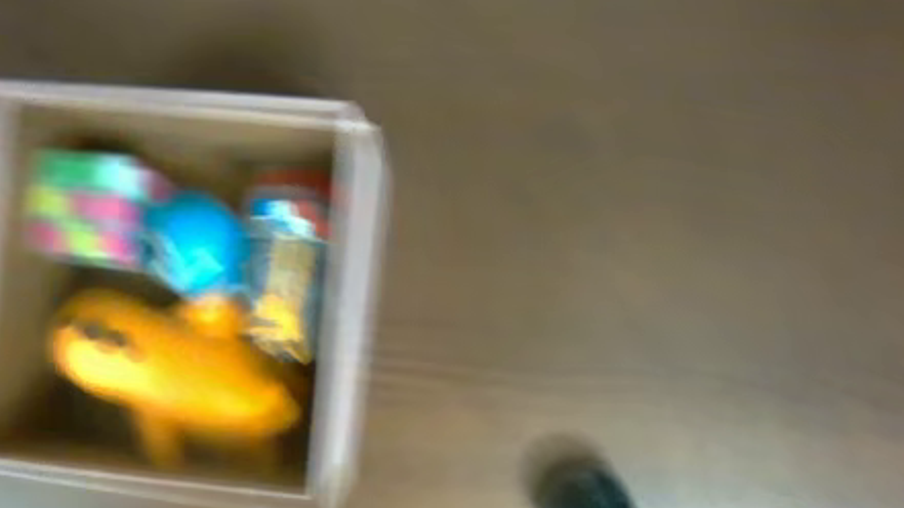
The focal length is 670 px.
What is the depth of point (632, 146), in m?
0.395
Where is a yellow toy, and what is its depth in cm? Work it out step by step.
Location: (165, 361)
Endpoints: (95, 288), (259, 445)
Apparent size = √((259 - 95)² + (445 - 288)²) = 227 px
True size ≈ 12.7 cm
Distance from the camera = focal length · true size / apparent size = 670 · 12.7 / 227 = 37.5 cm
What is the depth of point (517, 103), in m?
0.401
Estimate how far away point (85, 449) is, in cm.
37.1
